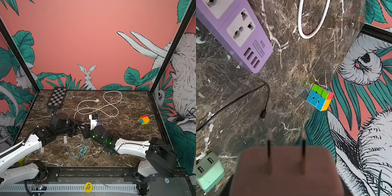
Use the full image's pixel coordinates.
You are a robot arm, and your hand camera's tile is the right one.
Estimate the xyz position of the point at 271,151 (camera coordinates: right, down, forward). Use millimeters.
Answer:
(-10, 20, 83)

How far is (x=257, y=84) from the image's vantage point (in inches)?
14.22

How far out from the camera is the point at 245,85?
33.3cm

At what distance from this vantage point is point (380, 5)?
70.5cm

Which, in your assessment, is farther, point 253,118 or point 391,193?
point 391,193

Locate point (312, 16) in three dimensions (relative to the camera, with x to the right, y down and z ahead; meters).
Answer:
(0.040, -0.168, 0.413)

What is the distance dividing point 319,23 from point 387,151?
491 mm

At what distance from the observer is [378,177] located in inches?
27.21

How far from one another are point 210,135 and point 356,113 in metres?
0.585

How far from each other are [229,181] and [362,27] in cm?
88.4

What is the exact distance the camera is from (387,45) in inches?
32.28

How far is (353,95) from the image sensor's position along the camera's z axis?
0.794m

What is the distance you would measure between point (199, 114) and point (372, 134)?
24.54 inches

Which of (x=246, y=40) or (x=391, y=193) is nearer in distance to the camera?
(x=246, y=40)

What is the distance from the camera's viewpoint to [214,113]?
30.1cm

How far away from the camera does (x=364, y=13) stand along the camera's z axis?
714 mm

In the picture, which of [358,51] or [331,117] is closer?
[331,117]
